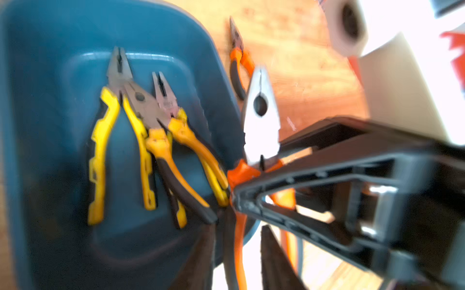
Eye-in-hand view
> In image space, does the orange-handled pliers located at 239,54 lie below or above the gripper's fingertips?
Above
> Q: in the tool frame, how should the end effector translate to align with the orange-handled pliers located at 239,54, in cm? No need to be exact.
Right by 1 cm / up by 9 cm
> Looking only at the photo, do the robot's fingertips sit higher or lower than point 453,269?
Higher
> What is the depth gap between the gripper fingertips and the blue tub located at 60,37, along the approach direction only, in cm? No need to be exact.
11 cm
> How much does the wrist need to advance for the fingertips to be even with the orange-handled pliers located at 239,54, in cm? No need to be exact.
24 cm
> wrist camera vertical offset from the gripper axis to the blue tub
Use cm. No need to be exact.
Up by 10 cm
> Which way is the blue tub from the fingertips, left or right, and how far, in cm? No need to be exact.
Left by 16 cm
